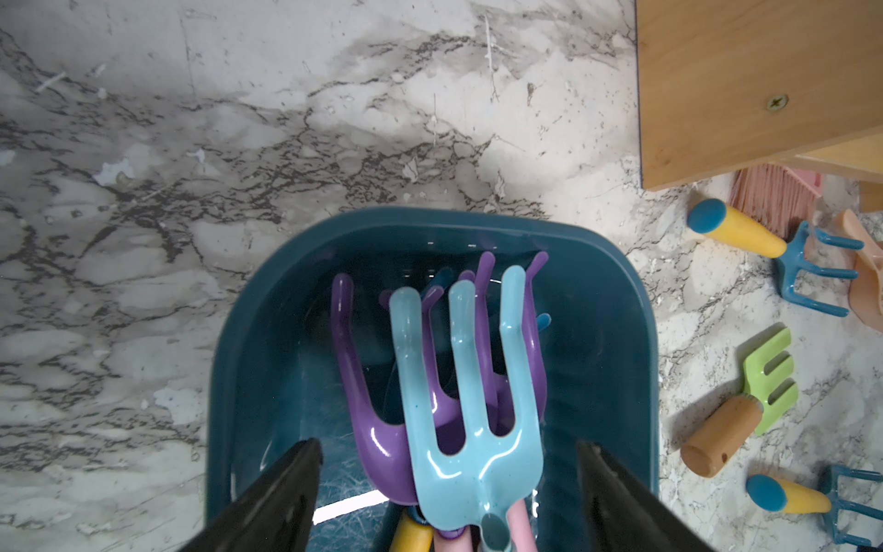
What distance separates the light blue rake at [468, 430] from the camera? Give it in m. No need to be exact. Leave out the unit. -> 0.11
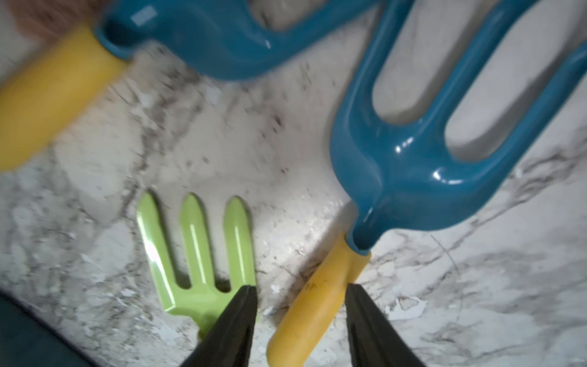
What distance separates the yellow handle at [322, 301] from the camera? Give it in m. No need to be exact. Leave out the unit. -> 0.11
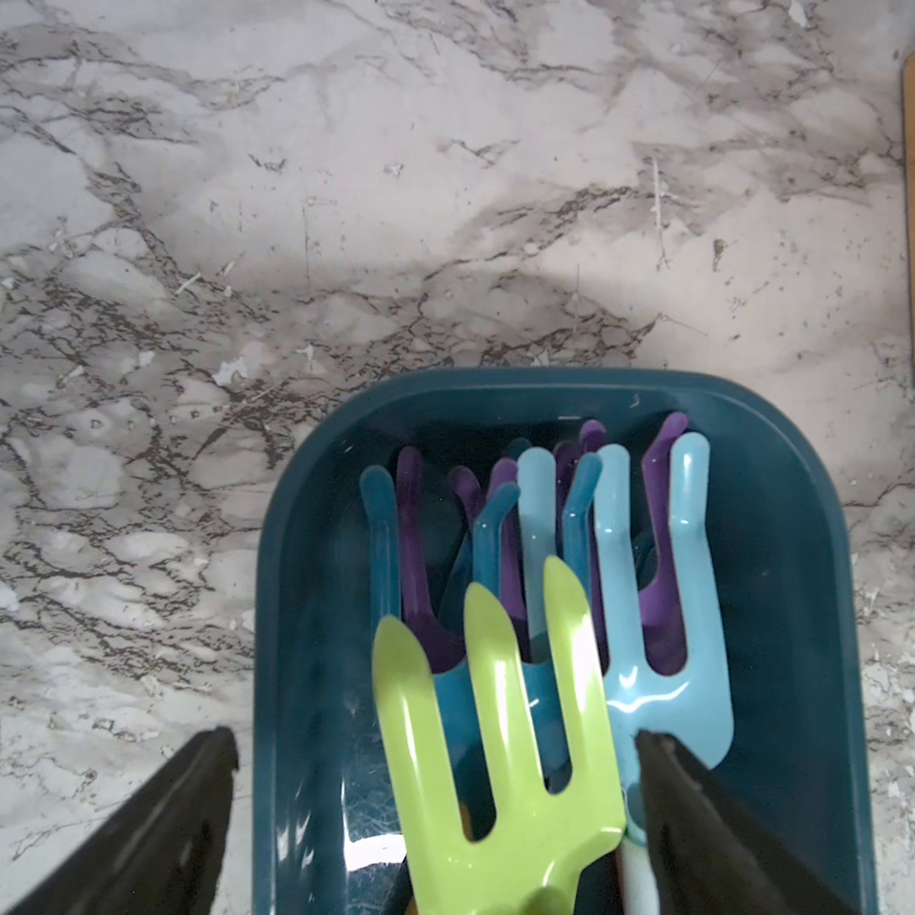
What distance separates the light-blue rake at [681, 717] from the camera? Give it in m. No need to be exact. Leave out the unit. -> 0.16
